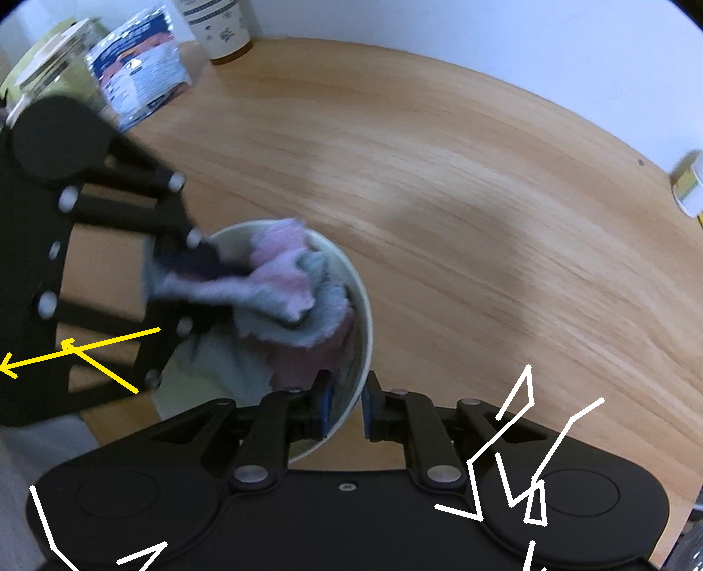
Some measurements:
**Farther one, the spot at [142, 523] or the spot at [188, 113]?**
It's the spot at [188, 113].

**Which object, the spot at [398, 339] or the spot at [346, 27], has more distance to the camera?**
The spot at [346, 27] is the more distant one.

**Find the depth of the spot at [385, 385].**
I'd say 187 mm.

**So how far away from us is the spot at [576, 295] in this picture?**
Depth: 183 mm.

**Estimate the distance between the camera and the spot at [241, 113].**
The camera is 276 mm from the spot at [241, 113].

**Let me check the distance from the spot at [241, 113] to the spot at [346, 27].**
It's about 159 mm.

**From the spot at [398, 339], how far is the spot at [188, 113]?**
It's about 336 mm.

